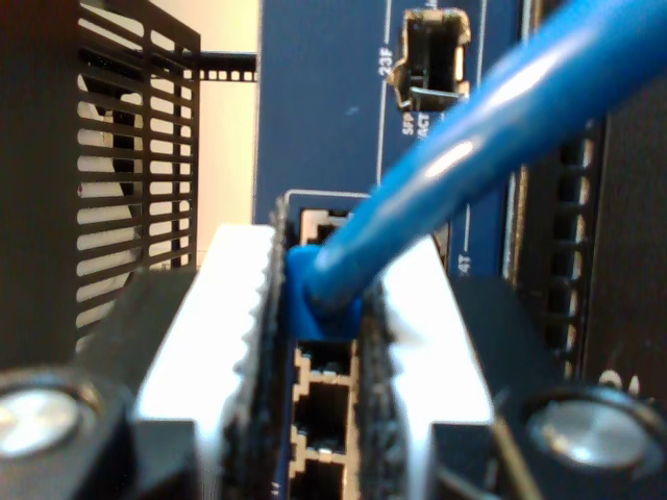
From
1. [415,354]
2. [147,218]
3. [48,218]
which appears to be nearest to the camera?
[415,354]

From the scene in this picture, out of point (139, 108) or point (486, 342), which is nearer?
point (486, 342)

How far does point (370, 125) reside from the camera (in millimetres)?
131

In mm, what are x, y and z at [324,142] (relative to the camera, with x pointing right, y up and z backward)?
(-3, 22, -133)

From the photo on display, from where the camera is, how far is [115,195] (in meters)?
0.455

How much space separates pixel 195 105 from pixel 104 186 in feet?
0.684

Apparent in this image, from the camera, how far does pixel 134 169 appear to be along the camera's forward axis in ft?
1.605

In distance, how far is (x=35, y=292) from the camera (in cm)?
36.6

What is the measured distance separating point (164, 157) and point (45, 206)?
7.34 inches

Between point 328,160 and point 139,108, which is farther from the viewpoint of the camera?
point 139,108

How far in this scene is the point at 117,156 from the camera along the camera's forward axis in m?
0.446

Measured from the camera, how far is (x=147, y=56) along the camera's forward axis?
499 millimetres

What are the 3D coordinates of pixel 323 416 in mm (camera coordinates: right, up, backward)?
(-4, -35, -133)

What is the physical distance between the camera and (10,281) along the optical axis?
343 millimetres

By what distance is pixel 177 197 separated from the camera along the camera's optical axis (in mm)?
598

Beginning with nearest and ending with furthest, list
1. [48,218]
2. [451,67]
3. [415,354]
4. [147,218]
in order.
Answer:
[415,354] < [451,67] < [48,218] < [147,218]

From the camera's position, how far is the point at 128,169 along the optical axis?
0.477 m

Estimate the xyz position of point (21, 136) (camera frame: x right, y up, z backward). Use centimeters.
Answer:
(-17.1, 5.9, -34.1)

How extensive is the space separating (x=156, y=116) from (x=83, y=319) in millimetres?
183

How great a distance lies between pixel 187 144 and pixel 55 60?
24.6 cm

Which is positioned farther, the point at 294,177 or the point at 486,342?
the point at 294,177

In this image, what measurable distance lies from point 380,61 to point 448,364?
0.246 feet

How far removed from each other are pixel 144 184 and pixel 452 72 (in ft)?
1.345
